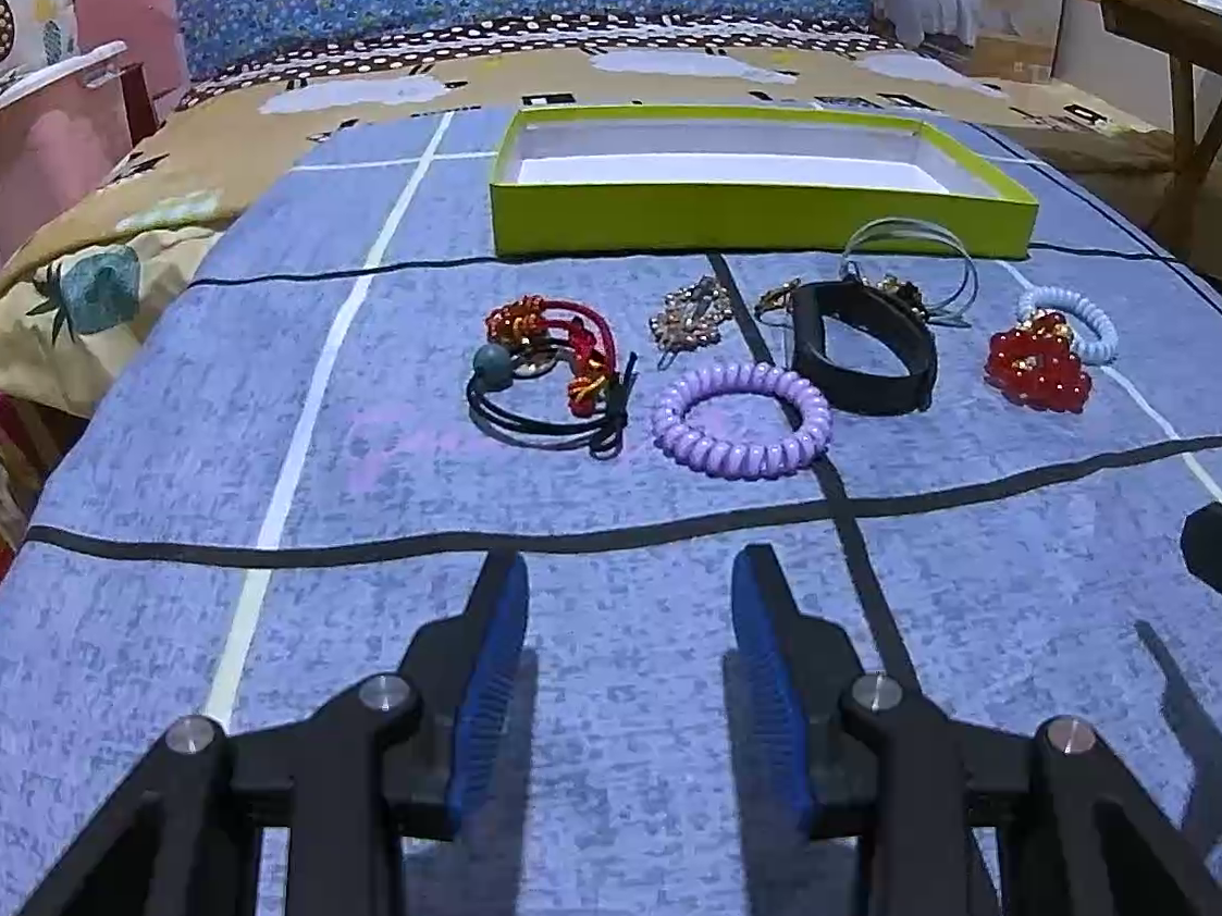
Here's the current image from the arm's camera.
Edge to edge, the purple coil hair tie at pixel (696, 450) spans 52 mm.
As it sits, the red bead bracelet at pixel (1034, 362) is 17 mm tall.
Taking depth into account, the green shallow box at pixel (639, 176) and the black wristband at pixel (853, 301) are 178 mm apart.
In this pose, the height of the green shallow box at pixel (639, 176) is 33 mm.
